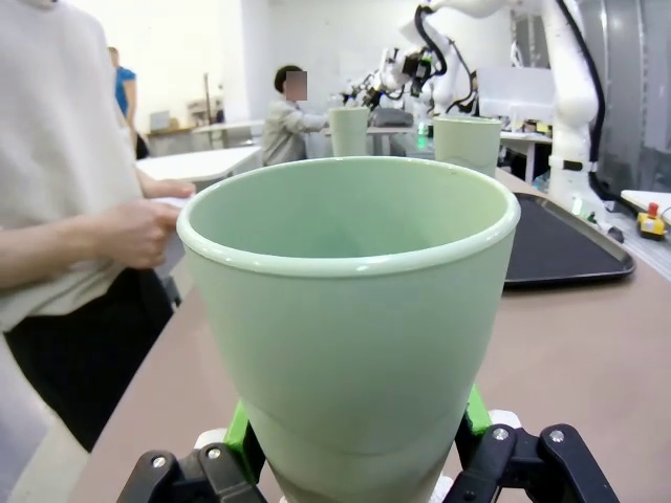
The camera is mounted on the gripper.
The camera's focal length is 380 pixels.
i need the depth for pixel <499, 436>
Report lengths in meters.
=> 0.089
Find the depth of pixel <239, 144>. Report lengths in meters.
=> 3.852
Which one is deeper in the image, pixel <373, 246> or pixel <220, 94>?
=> pixel <220, 94>
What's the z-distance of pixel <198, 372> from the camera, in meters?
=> 0.280
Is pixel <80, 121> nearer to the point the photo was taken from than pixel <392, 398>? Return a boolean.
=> False
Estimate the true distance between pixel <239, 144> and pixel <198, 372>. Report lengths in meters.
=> 3.907
